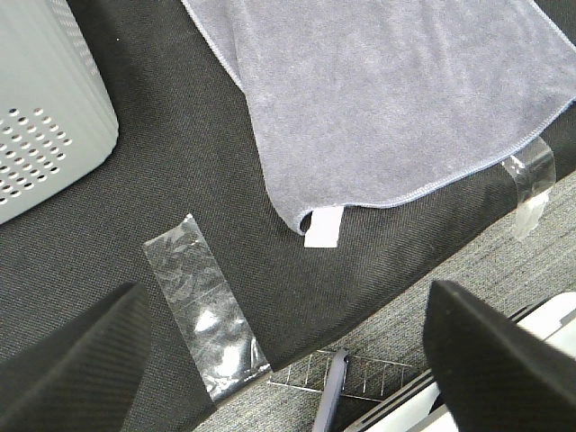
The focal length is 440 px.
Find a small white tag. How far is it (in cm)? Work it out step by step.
Location: (322, 233)
Edge pixels: (319, 246), (326, 207)
Size in pixels = √((326 - 319)² + (246 - 207)²) = 40 px
Physical size ≈ 3.1 cm
Depth = focal length · physical size / size in pixels = 440 · 3.1 / 40 = 34.1 cm
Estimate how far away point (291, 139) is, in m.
0.381
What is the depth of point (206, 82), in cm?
40.2
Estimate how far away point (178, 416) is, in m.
0.307
